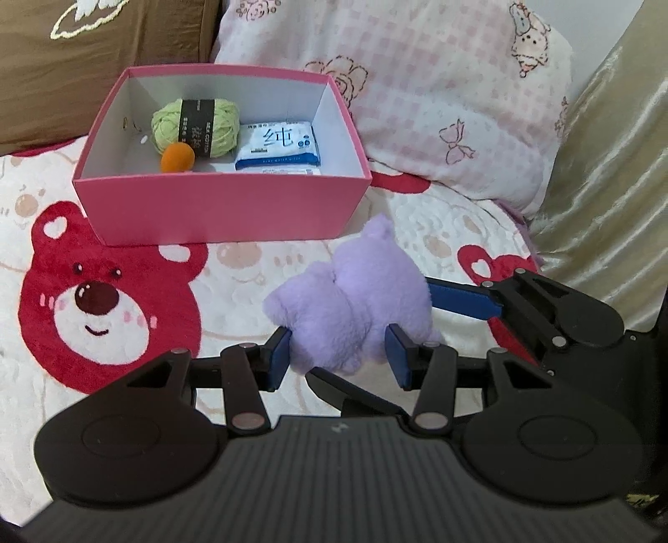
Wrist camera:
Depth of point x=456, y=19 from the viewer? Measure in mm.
Close to 330 mm.
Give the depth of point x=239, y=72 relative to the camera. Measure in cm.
33.2 cm or so.
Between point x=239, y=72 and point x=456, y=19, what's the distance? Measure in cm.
I'd say 31.7 cm.
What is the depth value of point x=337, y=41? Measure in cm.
35.4 cm from the camera.
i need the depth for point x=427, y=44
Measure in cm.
It's 35.6 cm away.
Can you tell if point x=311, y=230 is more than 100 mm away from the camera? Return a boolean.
true
